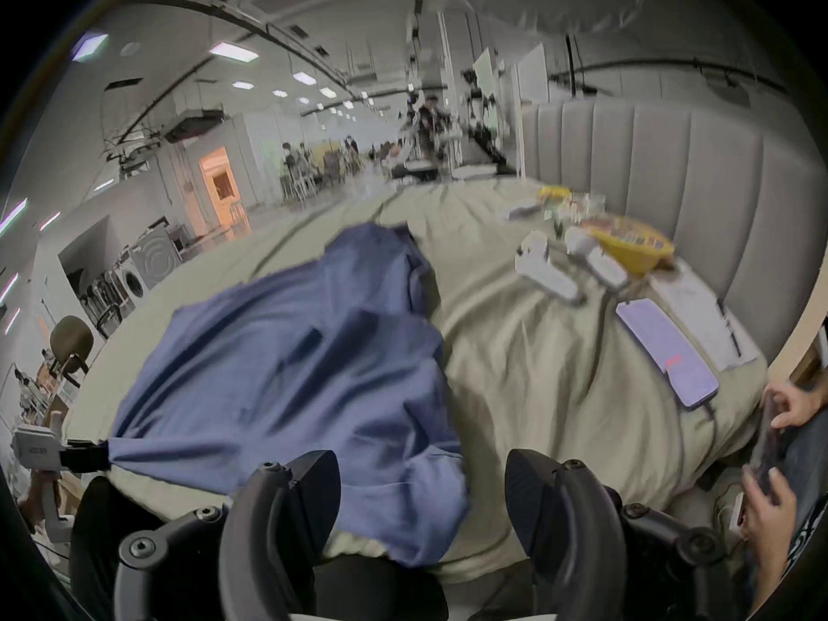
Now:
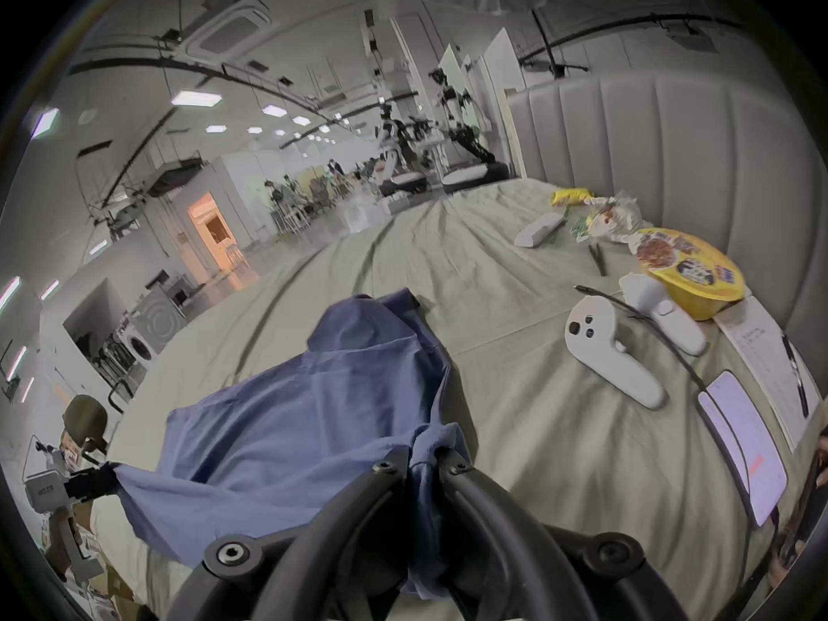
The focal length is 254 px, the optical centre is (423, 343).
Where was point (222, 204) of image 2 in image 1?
[234, 161]
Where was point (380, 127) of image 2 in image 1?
[403, 113]
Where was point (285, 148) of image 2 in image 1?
[306, 117]
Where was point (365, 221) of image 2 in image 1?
[370, 196]
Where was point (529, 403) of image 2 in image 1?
[480, 287]
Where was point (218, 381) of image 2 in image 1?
[232, 282]
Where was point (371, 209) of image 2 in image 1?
[379, 188]
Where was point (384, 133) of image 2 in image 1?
[406, 119]
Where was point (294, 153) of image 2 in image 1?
[314, 123]
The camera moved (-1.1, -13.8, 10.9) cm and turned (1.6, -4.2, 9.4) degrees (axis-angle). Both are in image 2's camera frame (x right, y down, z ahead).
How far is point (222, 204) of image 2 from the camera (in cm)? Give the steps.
Match in image 1: (234, 161)
Lens distortion: too large to triangulate
Estimated depth ~ 465.0 cm
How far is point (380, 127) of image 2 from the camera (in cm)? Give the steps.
Match in image 1: (403, 113)
Lens distortion: too large to triangulate
Estimated depth ~ 274.5 cm
